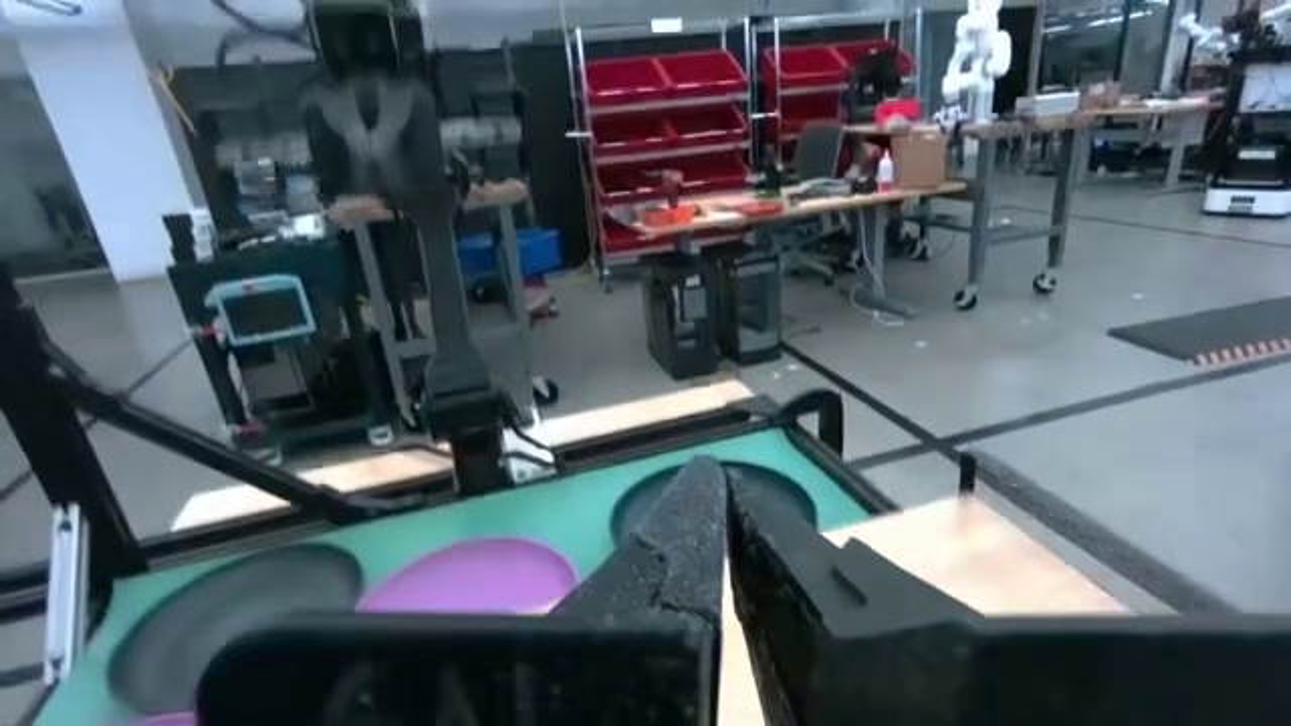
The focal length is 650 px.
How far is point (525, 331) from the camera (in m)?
2.661
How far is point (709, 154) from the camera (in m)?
3.893
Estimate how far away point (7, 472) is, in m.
2.571
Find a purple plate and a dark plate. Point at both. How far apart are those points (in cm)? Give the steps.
Purple plate: pixel (499, 573), depth ≈ 57.6 cm
Dark plate: pixel (297, 577), depth ≈ 59.8 cm
Difference in the image plane ≈ 19.2 cm
Depth difference = 59.8 − 57.6 = 2.2 cm
Straight-line distance = √(difference in the image plane² + depth difference²) = √(19.2² + 2.2²) = 19.3 cm
